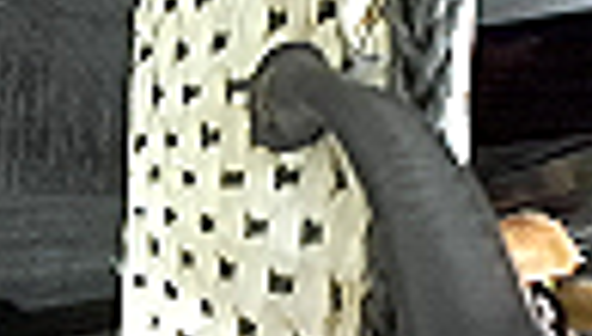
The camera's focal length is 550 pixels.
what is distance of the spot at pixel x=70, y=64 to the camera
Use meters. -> The camera is 0.628 meters from the spot at pixel x=70, y=64.
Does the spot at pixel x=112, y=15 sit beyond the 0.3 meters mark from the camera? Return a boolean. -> true
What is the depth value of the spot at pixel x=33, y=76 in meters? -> About 0.605 meters.
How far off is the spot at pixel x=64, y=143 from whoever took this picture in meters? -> Roughly 0.631 meters.
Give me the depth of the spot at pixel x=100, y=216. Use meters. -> Somewhere near 0.665 meters.
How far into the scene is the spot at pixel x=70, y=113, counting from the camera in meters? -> About 0.632 meters.
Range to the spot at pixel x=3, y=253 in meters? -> Roughly 0.602 meters from the viewpoint.
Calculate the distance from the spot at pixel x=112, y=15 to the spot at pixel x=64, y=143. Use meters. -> Roughly 0.165 meters.
